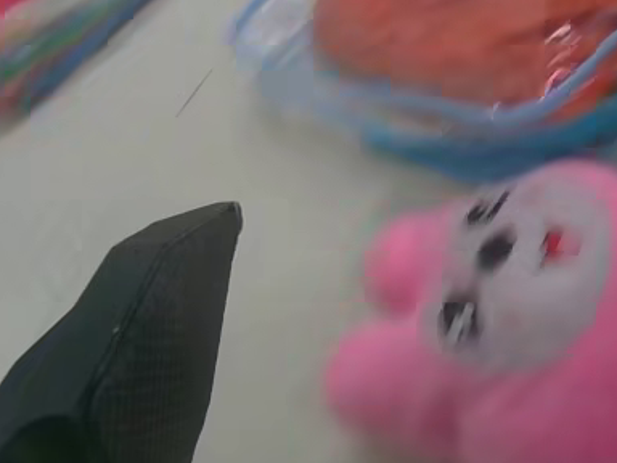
the point at x=604, y=256 depth from viewpoint (inches)	5.2
camera-to-point at x=537, y=296 distance (inches)	5.2
viewer distance to the point at x=37, y=352 (inches)	2.7
farther of the point at x=37, y=102 and the point at x=592, y=319	point at x=37, y=102
the point at x=118, y=81 distance from viewpoint (inches)	17.1
the point at x=198, y=245 depth (from camera) (inches)	3.4
distance between the point at x=592, y=319 and the point at x=604, y=256 (inches)	0.6
